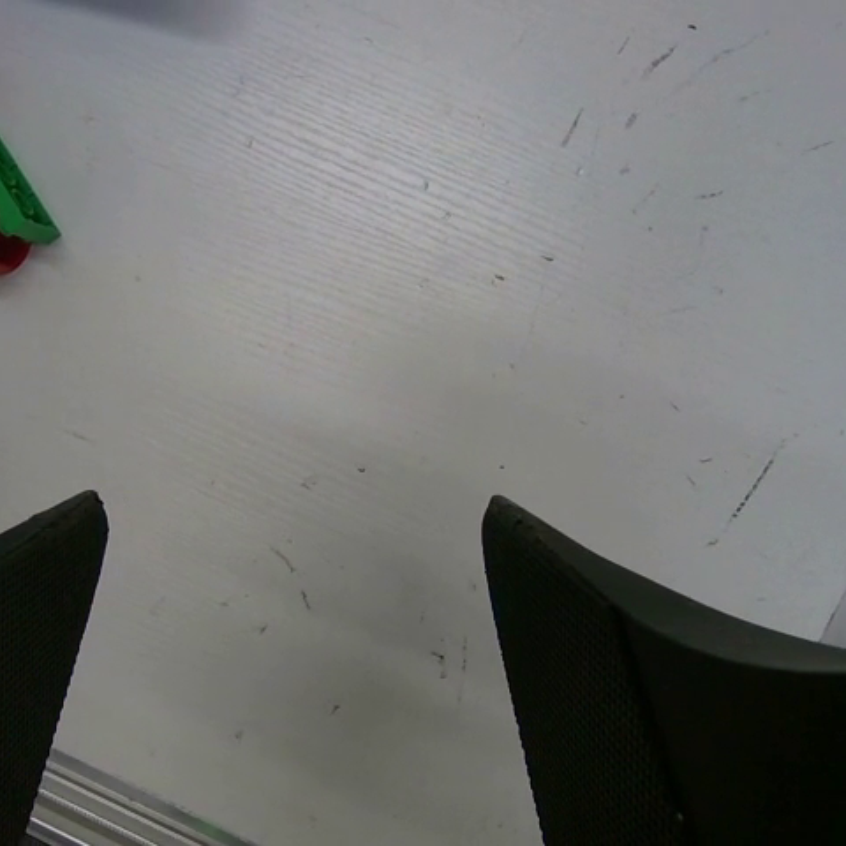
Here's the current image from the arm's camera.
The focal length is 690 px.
### Am I, at my fingertips, closer than 40 cm to the green block at (22, 215)? Reply YES or NO.
YES

